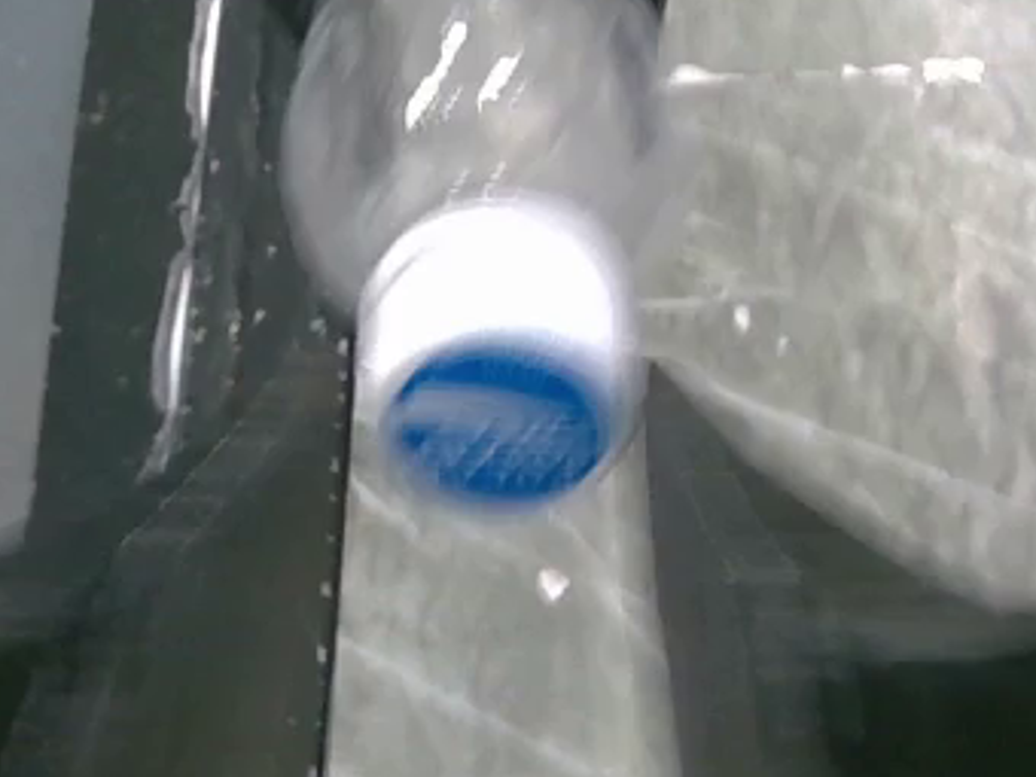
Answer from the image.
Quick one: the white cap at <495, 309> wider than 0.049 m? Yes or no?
No.

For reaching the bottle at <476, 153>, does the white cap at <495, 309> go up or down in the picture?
Up.

